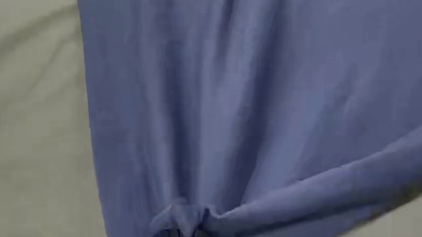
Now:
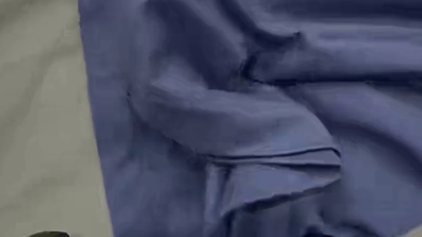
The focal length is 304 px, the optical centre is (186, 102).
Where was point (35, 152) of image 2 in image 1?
[65, 67]
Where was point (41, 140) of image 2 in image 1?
[68, 62]
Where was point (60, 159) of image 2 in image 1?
[77, 67]
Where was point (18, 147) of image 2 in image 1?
[57, 66]
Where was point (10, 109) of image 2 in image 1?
[53, 53]
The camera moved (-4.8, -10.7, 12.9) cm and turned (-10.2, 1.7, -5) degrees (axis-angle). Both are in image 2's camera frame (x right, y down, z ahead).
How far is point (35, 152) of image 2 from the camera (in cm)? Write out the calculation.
In image 1: (65, 67)
Lens distortion: too large to triangulate
Estimated depth: about 11.6 cm
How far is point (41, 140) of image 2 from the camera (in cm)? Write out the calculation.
In image 1: (68, 62)
Lens distortion: too large to triangulate
Estimated depth: about 11.8 cm
